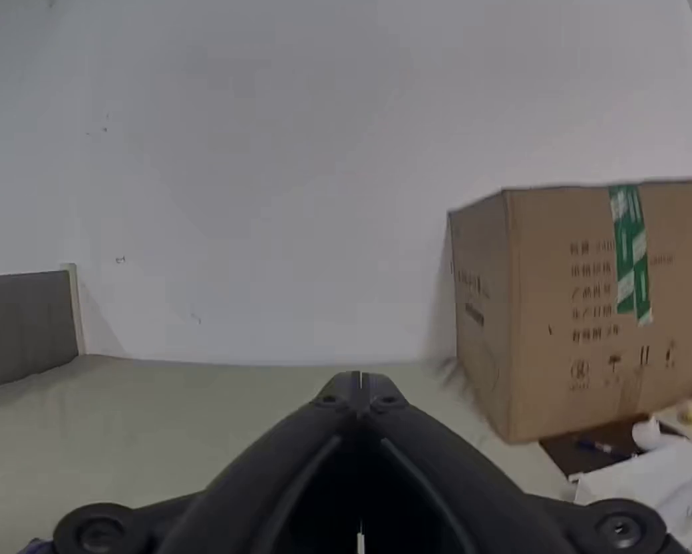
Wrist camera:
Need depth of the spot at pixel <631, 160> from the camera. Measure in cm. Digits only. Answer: 116.0
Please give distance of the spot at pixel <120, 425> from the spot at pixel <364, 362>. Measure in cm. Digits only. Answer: 80.0
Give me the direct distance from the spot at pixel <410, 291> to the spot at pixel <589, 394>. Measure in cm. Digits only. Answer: 71.2
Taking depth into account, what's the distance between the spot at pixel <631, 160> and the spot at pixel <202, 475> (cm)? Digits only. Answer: 169.0
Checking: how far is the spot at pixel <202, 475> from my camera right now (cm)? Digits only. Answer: 61.6
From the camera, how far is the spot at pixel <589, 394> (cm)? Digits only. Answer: 63.7
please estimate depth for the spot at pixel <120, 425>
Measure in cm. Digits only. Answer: 77.8
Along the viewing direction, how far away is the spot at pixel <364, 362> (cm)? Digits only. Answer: 130.0
